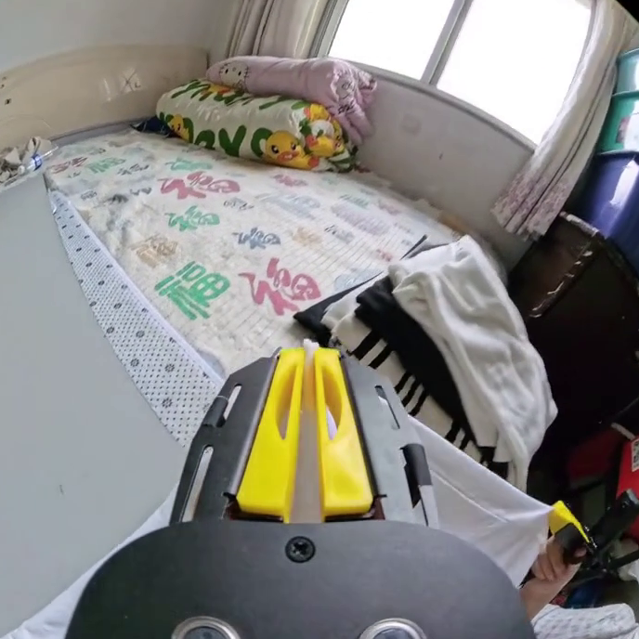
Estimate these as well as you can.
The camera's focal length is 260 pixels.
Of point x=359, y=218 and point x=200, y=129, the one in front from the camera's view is point x=359, y=218.
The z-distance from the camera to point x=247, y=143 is 4 feet.
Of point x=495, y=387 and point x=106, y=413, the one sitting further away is point x=495, y=387.
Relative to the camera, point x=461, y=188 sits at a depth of 6 feet.
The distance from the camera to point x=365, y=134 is 6 feet.
